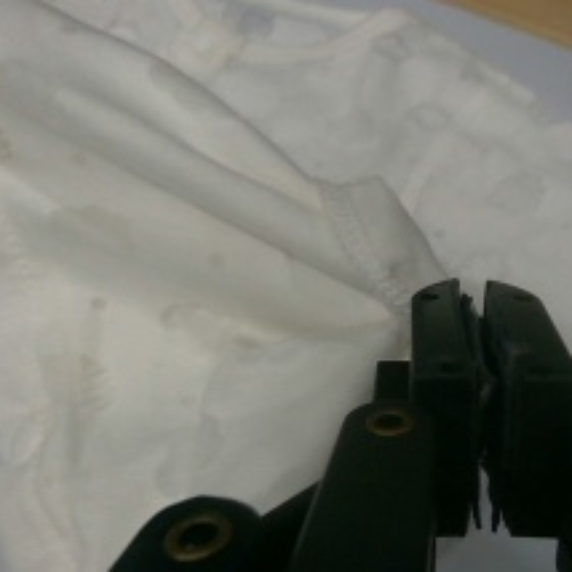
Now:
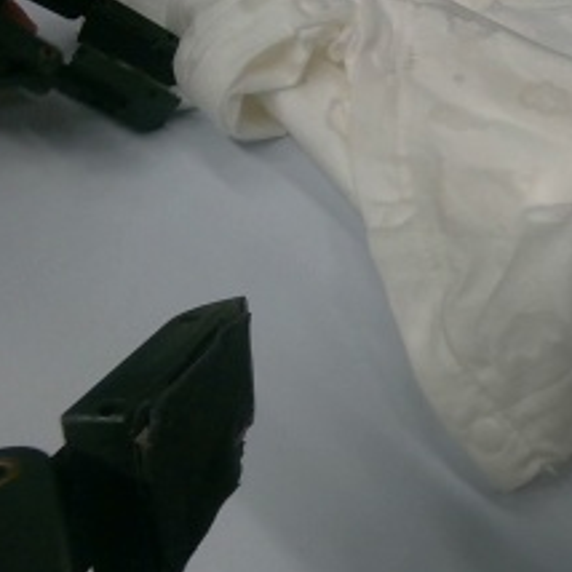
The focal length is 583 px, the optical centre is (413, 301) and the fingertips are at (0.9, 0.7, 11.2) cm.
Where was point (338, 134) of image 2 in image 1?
out of view
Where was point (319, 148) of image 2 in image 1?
out of view
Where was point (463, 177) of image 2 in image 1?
[131, 342]
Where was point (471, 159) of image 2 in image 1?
[143, 306]
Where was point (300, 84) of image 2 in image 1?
out of view
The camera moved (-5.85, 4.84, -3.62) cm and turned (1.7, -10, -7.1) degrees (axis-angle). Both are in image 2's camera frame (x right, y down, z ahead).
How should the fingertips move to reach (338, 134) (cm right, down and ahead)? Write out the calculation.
Match in image 1: out of view, so can't triangulate
Estimated depth ~ 20.3 cm
Right of the camera = (x - centre x) * depth / focal length = (338 - 413) * 20.3 / 583 = -2.6 cm
Down from the camera = (y - centre y) * depth / focal length = (134 - 301) * 20.3 / 583 = -5.8 cm
From the fingertips = (right, down, depth) - fingertips = (-2.6, -5.8, 20.3) - (0.9, 0.7, 11.2) = (-3.5, -6.5, 9.1) cm
Between the fingers? no
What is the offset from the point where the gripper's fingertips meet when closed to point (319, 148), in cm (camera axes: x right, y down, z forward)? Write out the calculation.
Match in image 1: out of view, so can't triangulate
Estimated depth ~ 20.8 cm
Right of the camera = (x - centre x) * depth / focal length = (319 - 413) * 20.8 / 583 = -3.4 cm
Down from the camera = (y - centre y) * depth / focal length = (148 - 301) * 20.8 / 583 = -5.5 cm
From the fingertips = (right, down, depth) - fingertips = (-3.4, -5.5, 20.8) - (0.9, 0.7, 11.2) = (-4.3, -6.2, 9.6) cm
Between the fingers? no
